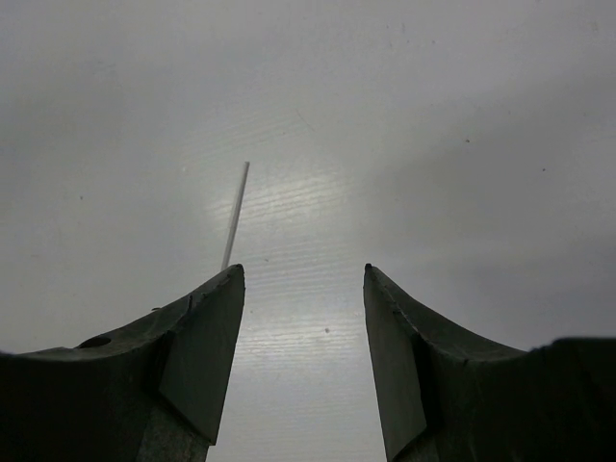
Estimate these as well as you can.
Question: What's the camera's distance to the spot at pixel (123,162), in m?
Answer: 0.318m.

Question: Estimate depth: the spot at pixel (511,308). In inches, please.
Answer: 9.4in.

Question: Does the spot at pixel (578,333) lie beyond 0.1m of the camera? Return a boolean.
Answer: True

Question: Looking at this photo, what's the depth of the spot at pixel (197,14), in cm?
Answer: 29.7cm.

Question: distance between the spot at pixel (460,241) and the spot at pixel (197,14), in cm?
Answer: 26.4cm.

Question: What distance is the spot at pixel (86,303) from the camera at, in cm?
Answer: 33.2cm.

